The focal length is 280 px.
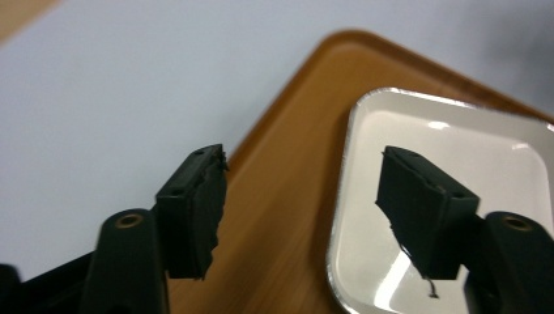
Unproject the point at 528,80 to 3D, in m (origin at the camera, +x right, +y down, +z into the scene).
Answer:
(0.211, -0.065, 0.236)

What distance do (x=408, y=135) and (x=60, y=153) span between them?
0.844 ft

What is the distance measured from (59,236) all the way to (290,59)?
0.213 m

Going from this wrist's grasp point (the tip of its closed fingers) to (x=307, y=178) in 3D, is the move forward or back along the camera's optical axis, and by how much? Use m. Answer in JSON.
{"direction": "forward", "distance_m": 0.084}

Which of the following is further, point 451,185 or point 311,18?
point 311,18

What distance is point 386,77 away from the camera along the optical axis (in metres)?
0.233

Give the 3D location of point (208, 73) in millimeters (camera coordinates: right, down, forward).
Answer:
(-57, -69, 235)

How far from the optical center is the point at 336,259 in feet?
0.581

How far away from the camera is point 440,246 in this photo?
73 mm

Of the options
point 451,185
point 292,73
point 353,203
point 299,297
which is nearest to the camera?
point 451,185

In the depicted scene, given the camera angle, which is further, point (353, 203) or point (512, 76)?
point (512, 76)

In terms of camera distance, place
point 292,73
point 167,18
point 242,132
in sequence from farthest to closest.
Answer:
point 167,18 → point 292,73 → point 242,132

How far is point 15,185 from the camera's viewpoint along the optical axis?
19.6cm

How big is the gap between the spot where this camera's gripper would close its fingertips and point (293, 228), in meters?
0.080

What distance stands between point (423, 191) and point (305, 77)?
0.168 meters

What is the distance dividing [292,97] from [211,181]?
14.9cm

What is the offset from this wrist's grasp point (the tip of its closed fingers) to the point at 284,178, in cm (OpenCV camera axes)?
(-0.5, 0.7, 8.4)

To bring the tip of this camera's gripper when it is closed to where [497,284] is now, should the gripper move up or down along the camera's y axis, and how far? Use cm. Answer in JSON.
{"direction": "down", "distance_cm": 1.8}

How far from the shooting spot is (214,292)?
0.554ft

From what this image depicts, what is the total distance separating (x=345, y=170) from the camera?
0.635 ft

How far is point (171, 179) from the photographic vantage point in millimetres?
78

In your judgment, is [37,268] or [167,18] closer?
[37,268]

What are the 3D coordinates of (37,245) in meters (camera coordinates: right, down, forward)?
(-0.155, 0.057, 0.181)

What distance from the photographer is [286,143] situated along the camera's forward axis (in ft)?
0.681

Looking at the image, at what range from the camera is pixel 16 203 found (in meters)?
0.192

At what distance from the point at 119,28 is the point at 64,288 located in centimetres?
25.8

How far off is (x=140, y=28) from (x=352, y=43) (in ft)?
0.618
